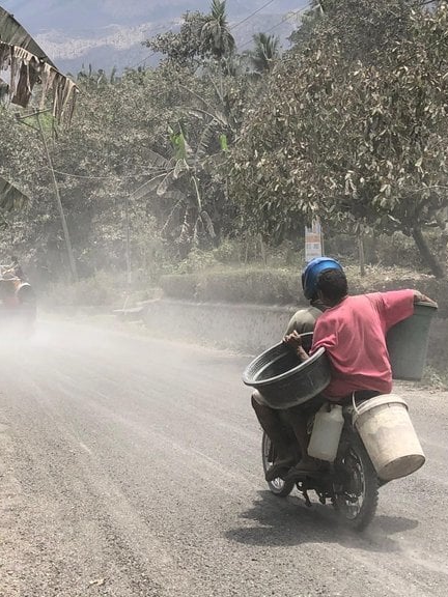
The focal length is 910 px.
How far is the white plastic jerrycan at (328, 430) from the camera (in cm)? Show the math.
Endpoints: (332, 404), (319, 460)
True size ≈ 38.7 cm
Apparent size = √((332 - 319)² + (460 - 404)²) = 57 px
Distance = focal length · true size / apparent size = 910 · 38.7 / 57 = 617.8 cm
